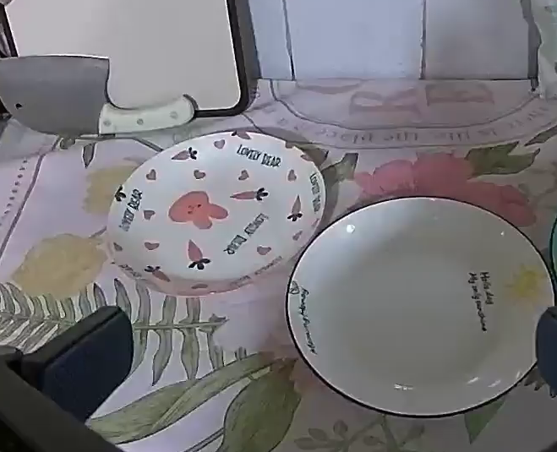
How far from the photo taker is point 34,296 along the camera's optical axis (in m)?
0.56

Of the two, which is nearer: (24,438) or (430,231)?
(24,438)

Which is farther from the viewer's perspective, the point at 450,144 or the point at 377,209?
the point at 450,144

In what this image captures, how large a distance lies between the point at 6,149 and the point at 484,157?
532mm

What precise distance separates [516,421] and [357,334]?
0.14m

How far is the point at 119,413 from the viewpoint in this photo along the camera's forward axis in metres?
0.48

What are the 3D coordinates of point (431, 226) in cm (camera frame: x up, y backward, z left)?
(-0.1, -52.3, -12.7)

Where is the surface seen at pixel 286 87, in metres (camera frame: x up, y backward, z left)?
(0.155, -0.705, -0.008)

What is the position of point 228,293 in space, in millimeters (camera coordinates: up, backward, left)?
(-58, -540, 43)

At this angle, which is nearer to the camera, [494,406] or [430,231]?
[494,406]

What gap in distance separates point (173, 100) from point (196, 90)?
2.9cm

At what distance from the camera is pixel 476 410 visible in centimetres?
43.5

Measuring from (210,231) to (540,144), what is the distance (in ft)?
1.10

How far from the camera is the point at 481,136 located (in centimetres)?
61.6

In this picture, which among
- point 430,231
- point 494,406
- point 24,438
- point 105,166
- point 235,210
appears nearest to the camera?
point 24,438

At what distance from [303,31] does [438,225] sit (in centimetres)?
28.0

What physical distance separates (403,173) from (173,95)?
0.27 m

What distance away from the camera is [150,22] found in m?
0.63

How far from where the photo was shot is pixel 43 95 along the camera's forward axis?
689 millimetres

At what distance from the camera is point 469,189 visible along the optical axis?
57.1 centimetres

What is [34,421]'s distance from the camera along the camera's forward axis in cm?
7.8

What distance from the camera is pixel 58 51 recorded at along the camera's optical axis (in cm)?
66.3

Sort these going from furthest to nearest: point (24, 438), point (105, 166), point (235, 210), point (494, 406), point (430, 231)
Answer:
point (105, 166) → point (235, 210) → point (430, 231) → point (494, 406) → point (24, 438)
